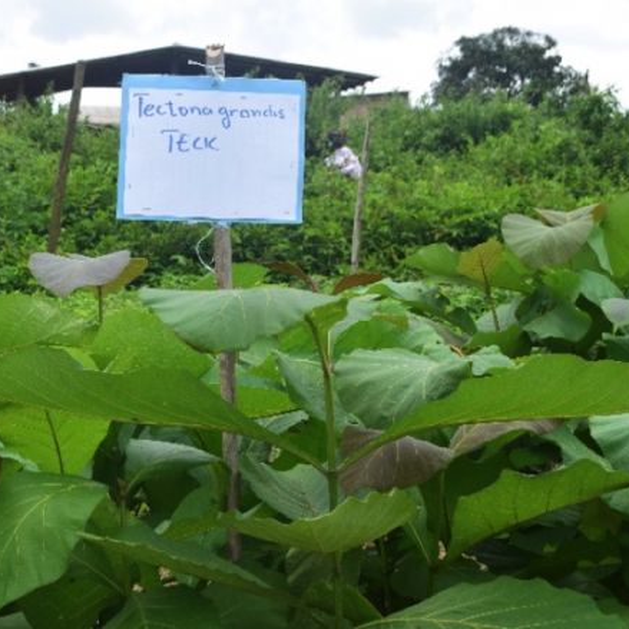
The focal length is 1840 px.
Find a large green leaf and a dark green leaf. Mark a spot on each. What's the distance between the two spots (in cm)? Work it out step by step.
Large green leaf: at (559, 400), depth ≈ 265.4 cm
Dark green leaf: at (231, 314), depth ≈ 256.8 cm
Offset in the image plane ≈ 49.0 cm
Depth offset = 265.4 - 256.8 = 8.6 cm
Straight-line distance = √(offset in the image plane² + depth offset²) = √(49.0² + 8.6²) = 49.7 cm
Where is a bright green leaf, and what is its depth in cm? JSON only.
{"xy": [112, 394], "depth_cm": 269.1}
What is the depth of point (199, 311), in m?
2.591
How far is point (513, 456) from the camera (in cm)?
319.1
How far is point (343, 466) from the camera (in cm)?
283.4
